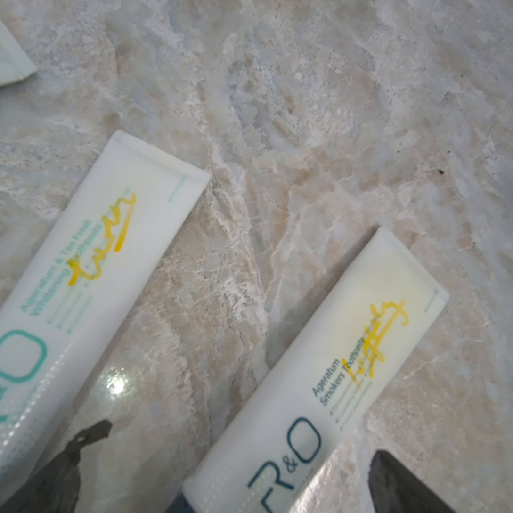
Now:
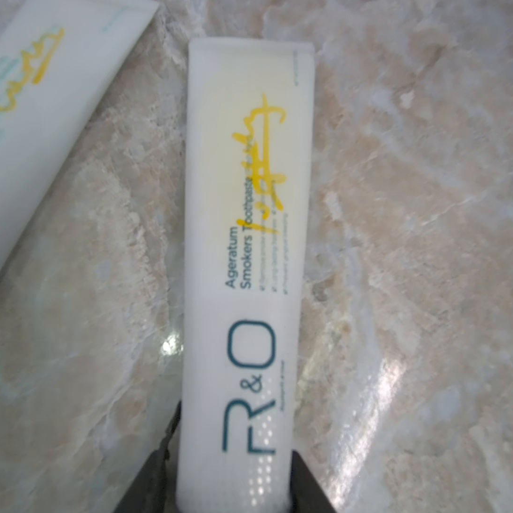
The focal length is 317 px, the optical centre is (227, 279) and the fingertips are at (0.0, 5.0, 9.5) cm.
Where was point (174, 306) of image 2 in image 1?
[214, 445]
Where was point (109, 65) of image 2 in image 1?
[173, 232]
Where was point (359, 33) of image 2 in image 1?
[358, 216]
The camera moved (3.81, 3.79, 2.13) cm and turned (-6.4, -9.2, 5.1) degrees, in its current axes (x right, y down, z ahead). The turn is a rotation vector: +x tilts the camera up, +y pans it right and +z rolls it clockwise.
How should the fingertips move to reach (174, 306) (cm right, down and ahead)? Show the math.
In image 1: (214, 445)
Lens distortion: small
Corrected for the turn = (214, 445) rotated by (6.4, 9.2, -5.1) degrees = (277, 402)
Disparity in x = 277 − 174 = 103 px
Pixels from centre = 277 − 227 = 50 px
Depth = (focal length × move right − pixels from centre × move ahead) ÷ disparity = (317 × 3.81 − 50 × 2.13) ÷ 103 = (1207.77 − 106.5) ÷ 103 = 1101.27 ÷ 103 = 10.7 cm
Right of the camera = (x − centre x) × depth ÷ focal length = (174 − 227) × 10.7 ÷ 317 = -1.8 cm
Down from the camera = (y − centre y) × depth ÷ focal length = (306 − 279) × 10.7 ÷ 317 = 0.9 cm
From the fingertips = (right, down, depth) − fingertips = (-1.8, 0.9, 10.7) − (0.0, 5.0, 9.5) = (-1.8, -4.1, 1.2) cm
Would the fingertips close on that exact spot? no
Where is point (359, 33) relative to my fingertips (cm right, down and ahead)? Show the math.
In image 1: (358, 216)
Lens distortion: small, but non-square pixels can throw off triangulation
Depth by eye ≈ 13.0 cm
Right of the camera ≈ 5.4 cm
Down from the camera ≈ -9.5 cm
From the fingertips = (right, down, depth) − fingertips = (5.4, -9.5, 13.0) − (0.0, 5.0, 9.5) = (5.4, -14.5, 3.5) cm
Would the fingertips close on that exact spot? no
